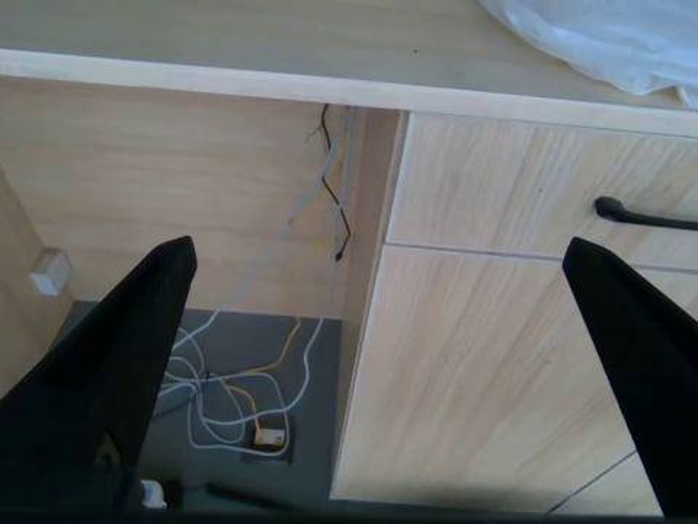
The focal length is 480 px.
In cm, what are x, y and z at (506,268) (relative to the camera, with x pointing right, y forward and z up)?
(14.4, 44.3, -0.6)

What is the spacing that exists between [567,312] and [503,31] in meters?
0.274

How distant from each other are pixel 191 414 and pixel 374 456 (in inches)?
21.21

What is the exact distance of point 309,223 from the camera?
1070mm

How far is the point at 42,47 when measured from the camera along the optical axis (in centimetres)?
31.3

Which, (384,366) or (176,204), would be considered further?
(176,204)

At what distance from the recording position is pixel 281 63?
322 millimetres

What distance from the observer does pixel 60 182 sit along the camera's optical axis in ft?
3.305

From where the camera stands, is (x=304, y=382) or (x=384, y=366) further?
(x=304, y=382)

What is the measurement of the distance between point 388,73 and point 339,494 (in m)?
0.863

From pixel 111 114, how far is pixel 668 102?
2.853 feet

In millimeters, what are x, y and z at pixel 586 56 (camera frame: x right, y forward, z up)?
(162, 334, 140)

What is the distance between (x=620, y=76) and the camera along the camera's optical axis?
0.327 metres

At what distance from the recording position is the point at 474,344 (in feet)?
1.766

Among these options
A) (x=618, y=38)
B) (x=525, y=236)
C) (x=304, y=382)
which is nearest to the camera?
(x=618, y=38)

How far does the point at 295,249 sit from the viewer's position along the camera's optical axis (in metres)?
1.132

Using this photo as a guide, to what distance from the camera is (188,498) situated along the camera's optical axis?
1044 millimetres

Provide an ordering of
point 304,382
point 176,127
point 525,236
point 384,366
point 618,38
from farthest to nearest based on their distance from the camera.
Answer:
point 304,382 → point 176,127 → point 384,366 → point 525,236 → point 618,38

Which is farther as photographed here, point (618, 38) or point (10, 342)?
point (10, 342)

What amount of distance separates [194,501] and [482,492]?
23.75 inches

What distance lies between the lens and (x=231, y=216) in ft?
3.478

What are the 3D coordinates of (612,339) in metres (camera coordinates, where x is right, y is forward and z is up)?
(0.058, 0.107, -0.017)

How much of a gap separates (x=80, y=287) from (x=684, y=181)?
4.287 feet
